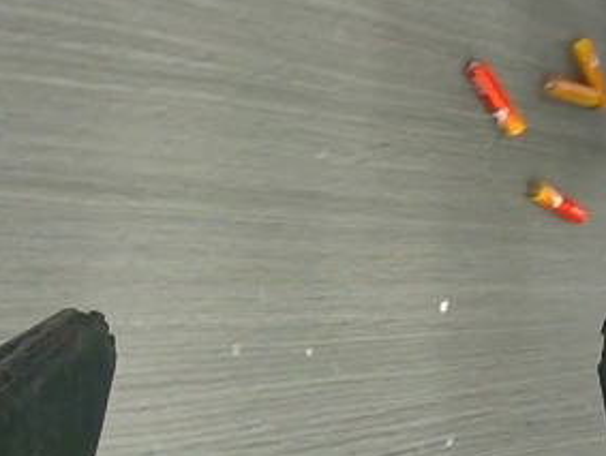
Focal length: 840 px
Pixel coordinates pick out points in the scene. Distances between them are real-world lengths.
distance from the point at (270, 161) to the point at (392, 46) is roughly 0.086 metres
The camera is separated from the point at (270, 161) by 0.321 metres.
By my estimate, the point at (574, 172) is 0.450 metres from the camera.
